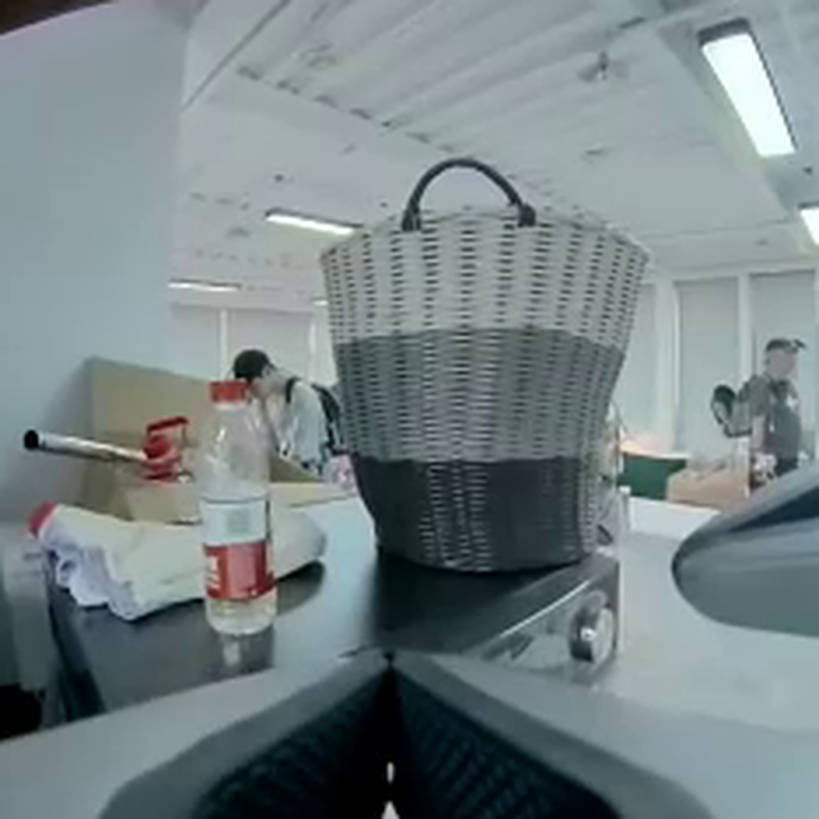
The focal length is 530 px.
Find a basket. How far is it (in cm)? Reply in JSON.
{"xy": [481, 330], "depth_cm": 56.6}
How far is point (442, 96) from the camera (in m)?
2.649
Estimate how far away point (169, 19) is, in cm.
159.5
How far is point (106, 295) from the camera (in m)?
1.580
